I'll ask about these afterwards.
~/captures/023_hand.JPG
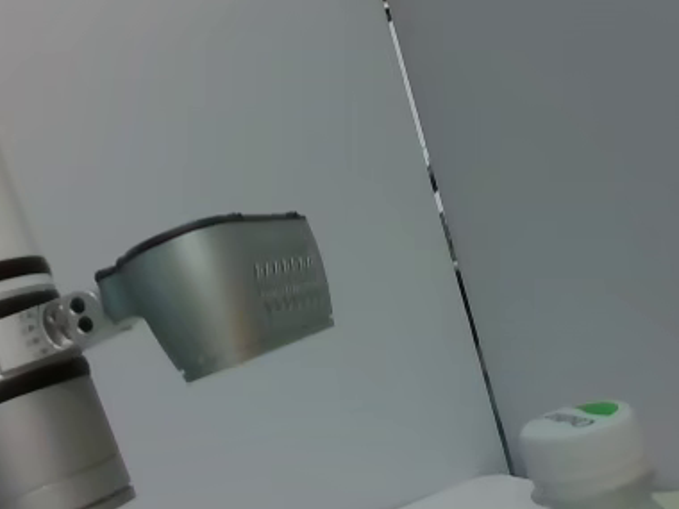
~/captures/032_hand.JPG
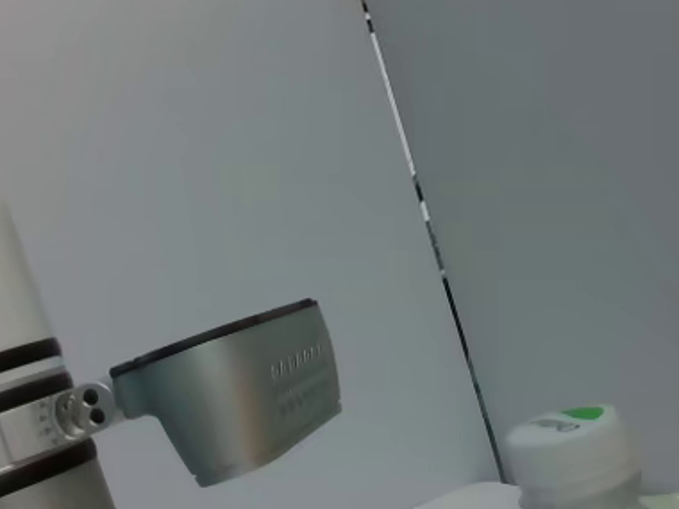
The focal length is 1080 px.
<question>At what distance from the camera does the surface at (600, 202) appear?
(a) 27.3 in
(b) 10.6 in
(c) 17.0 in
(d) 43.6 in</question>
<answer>a</answer>
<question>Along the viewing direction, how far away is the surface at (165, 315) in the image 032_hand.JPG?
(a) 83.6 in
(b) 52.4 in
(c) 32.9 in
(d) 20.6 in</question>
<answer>c</answer>
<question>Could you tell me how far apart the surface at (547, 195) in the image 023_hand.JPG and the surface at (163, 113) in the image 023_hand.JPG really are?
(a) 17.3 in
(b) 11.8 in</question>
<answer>b</answer>
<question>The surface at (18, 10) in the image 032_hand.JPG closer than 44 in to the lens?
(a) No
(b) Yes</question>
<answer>b</answer>
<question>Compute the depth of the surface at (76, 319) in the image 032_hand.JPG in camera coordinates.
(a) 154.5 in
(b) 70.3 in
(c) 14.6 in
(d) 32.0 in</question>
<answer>d</answer>
